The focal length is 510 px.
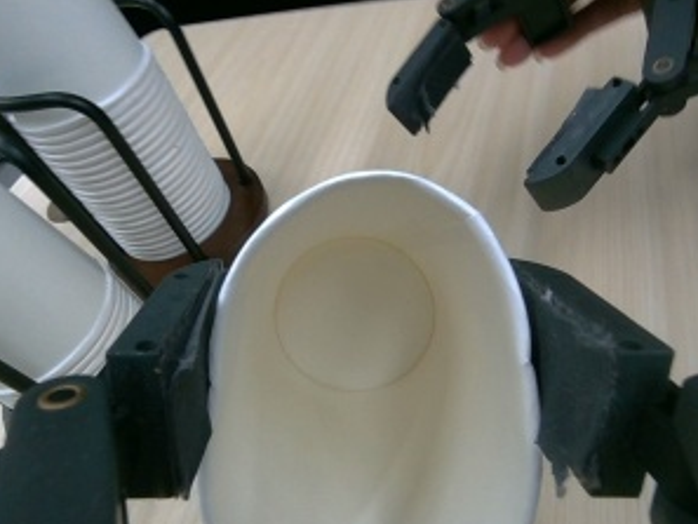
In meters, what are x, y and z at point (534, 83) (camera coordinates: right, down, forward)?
(0.117, -0.113, 0.327)

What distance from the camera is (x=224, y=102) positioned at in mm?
394

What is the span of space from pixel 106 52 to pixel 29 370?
0.450 feet

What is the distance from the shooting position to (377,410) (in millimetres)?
135

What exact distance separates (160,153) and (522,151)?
197 mm

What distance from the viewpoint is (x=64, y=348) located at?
20.2 centimetres

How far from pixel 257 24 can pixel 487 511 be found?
0.47 metres

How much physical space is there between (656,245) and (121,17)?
26.5 cm

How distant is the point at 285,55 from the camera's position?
416 mm

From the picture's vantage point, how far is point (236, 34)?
1.508ft

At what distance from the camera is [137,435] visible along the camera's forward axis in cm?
6.9

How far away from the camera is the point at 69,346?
20.3 centimetres

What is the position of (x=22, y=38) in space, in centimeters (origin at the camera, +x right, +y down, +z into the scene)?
(-12.9, -8.8, 19.3)

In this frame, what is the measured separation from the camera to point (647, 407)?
2.74 inches

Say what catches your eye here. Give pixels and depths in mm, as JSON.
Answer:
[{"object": "single white paper cup", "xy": [370, 365], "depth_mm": 144}]

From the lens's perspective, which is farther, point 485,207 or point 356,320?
point 485,207

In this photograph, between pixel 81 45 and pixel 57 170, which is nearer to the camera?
pixel 81 45
